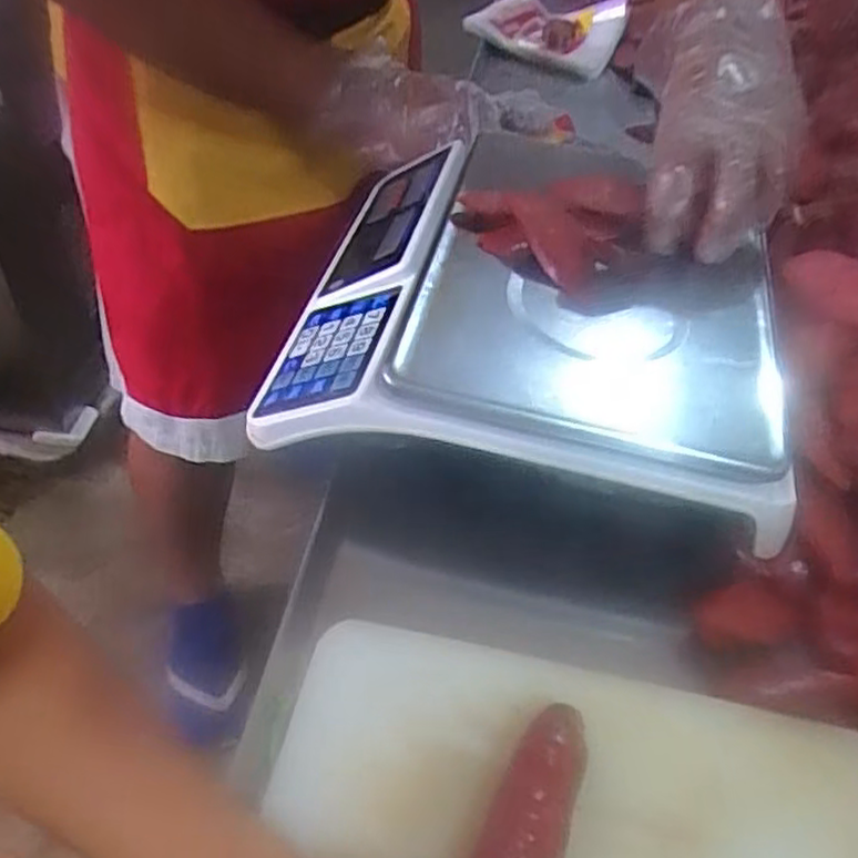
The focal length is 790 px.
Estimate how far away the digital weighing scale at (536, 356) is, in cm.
57.3
